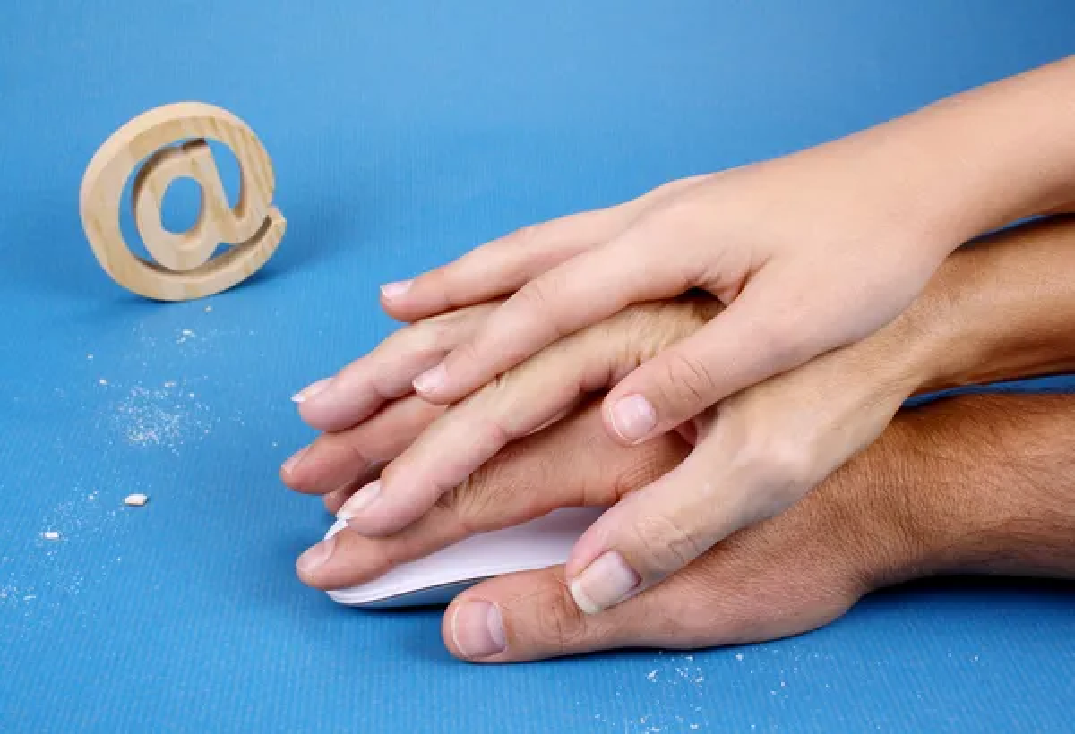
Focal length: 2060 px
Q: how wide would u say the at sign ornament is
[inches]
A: Just about 2.7 inches.
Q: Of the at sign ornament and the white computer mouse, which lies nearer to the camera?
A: The white computer mouse.
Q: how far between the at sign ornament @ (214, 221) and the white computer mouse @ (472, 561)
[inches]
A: Estimated: 8.9 inches.
